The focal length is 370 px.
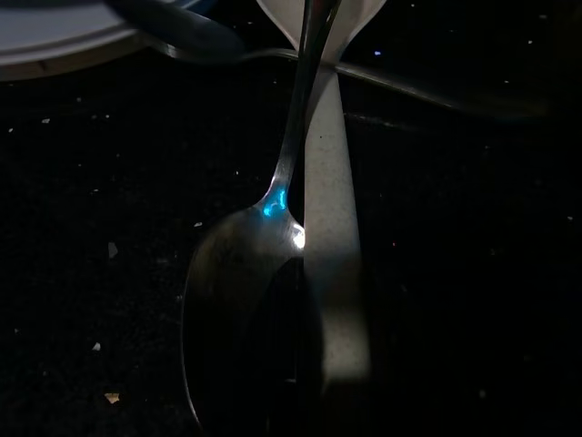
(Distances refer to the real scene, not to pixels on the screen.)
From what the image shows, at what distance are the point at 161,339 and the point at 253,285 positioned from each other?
0.038 m

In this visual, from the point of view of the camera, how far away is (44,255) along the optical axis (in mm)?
134

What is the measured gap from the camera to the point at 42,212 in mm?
141

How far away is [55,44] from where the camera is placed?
5.84 inches

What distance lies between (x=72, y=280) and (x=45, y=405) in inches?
1.55

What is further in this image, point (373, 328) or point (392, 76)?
point (392, 76)

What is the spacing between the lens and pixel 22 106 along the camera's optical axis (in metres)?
0.162

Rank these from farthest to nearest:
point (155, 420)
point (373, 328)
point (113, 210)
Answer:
point (113, 210)
point (155, 420)
point (373, 328)

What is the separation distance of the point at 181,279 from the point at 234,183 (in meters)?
0.039

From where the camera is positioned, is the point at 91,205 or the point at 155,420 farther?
the point at 91,205

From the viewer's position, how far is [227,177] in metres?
0.140

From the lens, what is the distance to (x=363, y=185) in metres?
0.153

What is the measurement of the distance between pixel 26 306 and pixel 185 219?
0.060 m

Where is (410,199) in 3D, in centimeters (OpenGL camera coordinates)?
(4.6, 0.7, -14.8)

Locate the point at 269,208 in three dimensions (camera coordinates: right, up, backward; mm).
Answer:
(-9, 3, -120)

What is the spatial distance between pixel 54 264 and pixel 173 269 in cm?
4.3

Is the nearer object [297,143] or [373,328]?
[373,328]

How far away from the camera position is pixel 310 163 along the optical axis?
11.8 cm

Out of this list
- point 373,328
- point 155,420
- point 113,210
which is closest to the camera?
point 373,328

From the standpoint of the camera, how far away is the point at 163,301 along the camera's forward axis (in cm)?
12.7

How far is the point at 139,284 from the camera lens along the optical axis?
13.0 centimetres

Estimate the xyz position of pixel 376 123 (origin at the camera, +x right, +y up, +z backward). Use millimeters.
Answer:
(33, 39, -153)

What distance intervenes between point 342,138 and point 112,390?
0.108 m
